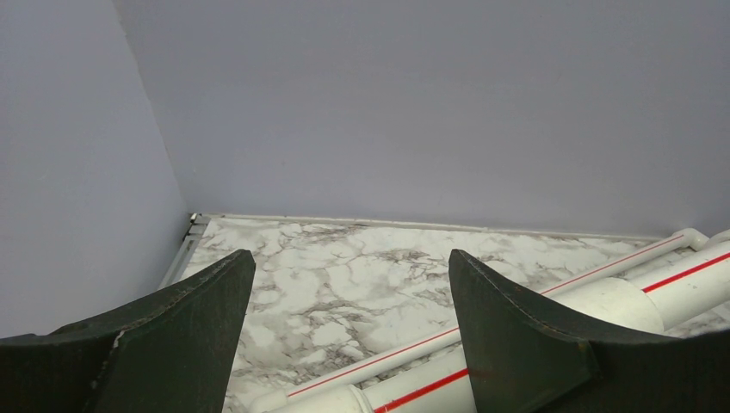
Prompt: Range to point (x=550, y=241), in centimetres? Digits only.
Response: 75.0

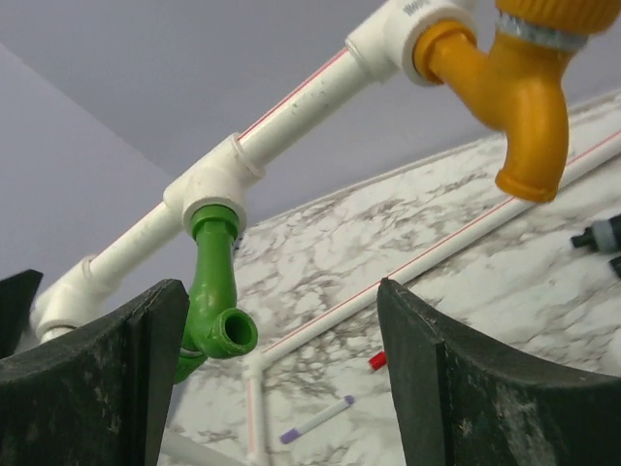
Prompt: Range to point (x=619, y=368), in centimetres? Digits only.
Response: 40.4

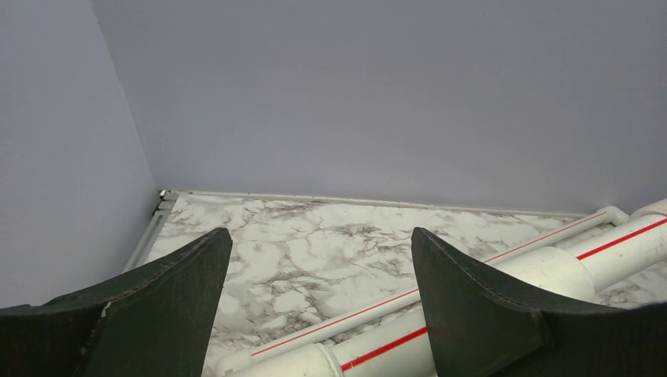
Prompt: Range to point (x=308, y=158), in centimetres? Digits only.
Response: 70.1

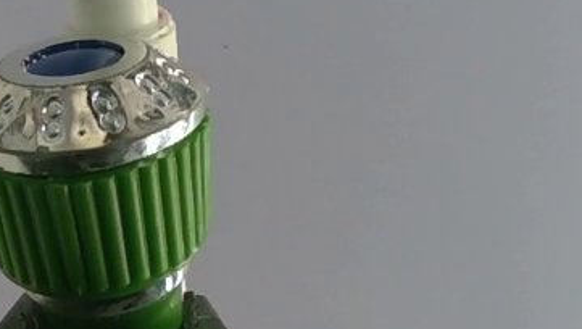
Prompt: Range to point (x=523, y=104), in centimetres? Digits only.
Response: 70.6

